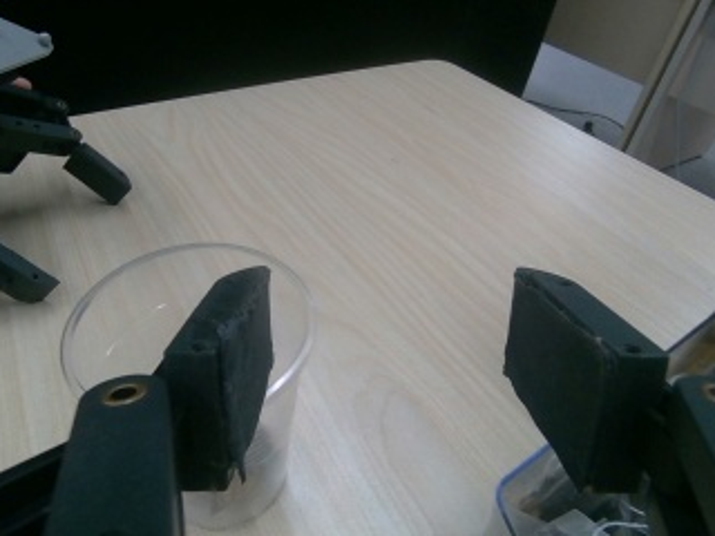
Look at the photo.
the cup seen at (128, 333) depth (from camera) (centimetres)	15.8
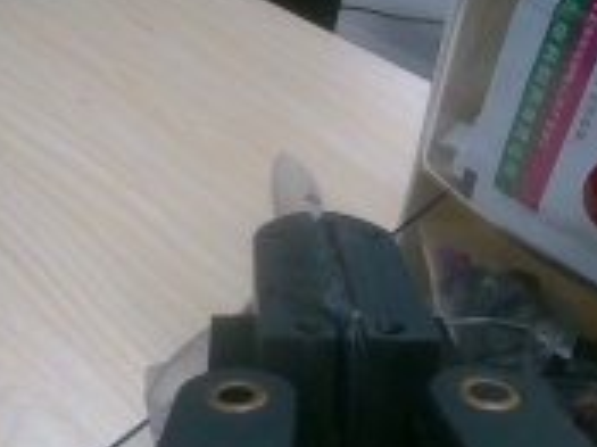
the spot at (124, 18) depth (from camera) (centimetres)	51.6
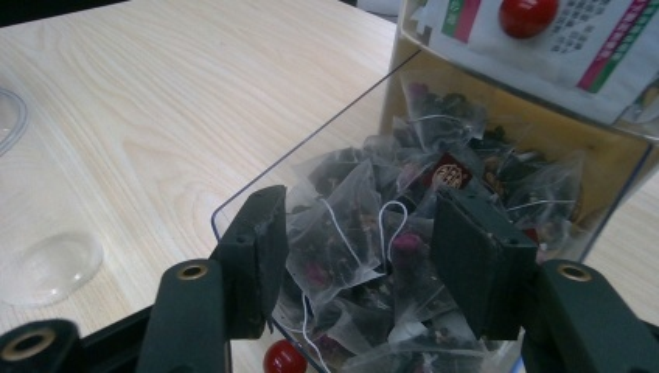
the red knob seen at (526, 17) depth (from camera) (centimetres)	11.0
